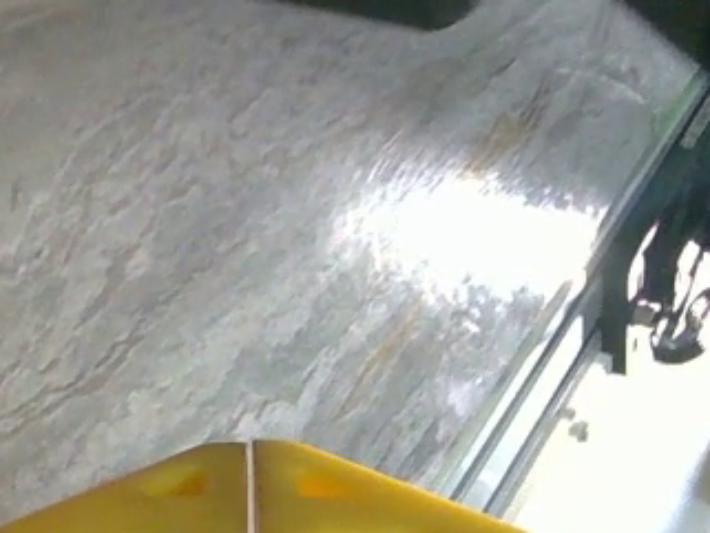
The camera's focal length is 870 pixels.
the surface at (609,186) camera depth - 0.324 m.
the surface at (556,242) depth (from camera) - 0.292 m.
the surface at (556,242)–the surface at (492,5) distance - 0.106 m.
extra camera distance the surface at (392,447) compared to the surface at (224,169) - 0.090 m.
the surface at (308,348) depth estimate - 0.180 m.
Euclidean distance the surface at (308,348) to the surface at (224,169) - 0.052 m.
